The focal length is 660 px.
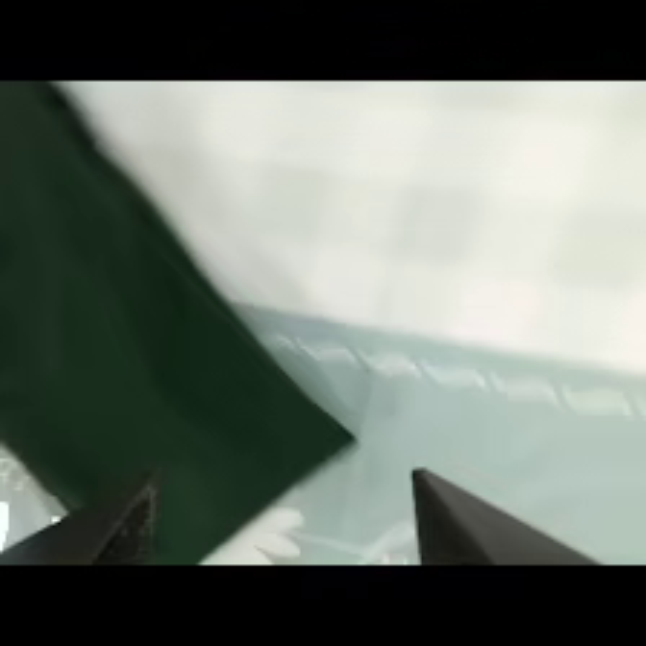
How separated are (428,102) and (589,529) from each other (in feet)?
0.763

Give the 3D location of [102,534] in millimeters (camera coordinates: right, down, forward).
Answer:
(-40, 40, 149)

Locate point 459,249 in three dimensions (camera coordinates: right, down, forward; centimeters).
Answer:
(9.2, -5.6, 33.8)

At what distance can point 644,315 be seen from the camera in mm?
319

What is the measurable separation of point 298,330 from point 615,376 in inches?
6.42

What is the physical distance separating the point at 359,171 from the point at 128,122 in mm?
132

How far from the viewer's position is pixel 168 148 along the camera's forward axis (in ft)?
1.197

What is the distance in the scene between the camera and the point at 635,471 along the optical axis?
1.090ft

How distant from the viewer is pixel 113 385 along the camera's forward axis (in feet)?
1.251

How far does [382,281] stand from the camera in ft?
1.154

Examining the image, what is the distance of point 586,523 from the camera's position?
1.128 feet

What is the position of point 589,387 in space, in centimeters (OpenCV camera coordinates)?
(15.5, 1.5, 33.2)

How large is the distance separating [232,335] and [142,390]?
0.063 metres

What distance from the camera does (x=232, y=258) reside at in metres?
0.370

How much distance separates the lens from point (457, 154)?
32.7cm

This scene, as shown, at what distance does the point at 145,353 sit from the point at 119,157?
0.111m

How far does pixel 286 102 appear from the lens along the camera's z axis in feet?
1.123

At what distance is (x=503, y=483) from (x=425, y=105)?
199 millimetres
